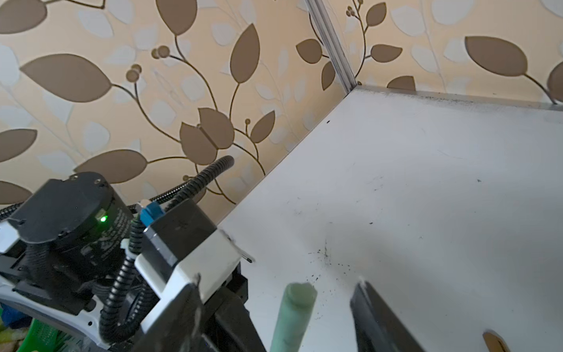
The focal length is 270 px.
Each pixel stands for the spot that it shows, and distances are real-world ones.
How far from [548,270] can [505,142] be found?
8.55 inches

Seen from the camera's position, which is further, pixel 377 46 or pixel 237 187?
pixel 237 187

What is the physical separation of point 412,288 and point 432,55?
0.480 metres

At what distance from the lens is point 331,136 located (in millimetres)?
744

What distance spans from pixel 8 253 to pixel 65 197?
131mm

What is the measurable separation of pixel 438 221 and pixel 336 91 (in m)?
0.583

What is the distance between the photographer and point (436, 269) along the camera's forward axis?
40.3cm

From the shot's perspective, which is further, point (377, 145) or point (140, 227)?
point (377, 145)

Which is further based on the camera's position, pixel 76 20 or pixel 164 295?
pixel 76 20

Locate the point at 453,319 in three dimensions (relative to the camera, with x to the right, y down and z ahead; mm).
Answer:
(216, 167, 359)

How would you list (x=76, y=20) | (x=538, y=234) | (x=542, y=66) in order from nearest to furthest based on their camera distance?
(x=538, y=234), (x=542, y=66), (x=76, y=20)

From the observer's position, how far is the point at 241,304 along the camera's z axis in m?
0.201

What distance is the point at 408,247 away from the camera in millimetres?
442

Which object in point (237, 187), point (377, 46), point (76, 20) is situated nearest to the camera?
point (76, 20)

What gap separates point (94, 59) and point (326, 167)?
1.927ft

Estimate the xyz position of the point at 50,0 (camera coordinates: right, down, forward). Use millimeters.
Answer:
(-469, -332, 494)

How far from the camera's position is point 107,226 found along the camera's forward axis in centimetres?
18.9

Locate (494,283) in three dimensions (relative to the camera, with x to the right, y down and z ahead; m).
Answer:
(0.270, 0.126, 0.359)

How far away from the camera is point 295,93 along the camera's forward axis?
83.0 centimetres

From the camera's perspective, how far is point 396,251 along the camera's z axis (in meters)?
0.450

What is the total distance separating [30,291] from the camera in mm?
233

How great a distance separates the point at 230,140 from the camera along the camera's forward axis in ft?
2.550

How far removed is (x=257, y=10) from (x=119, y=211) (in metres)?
0.673
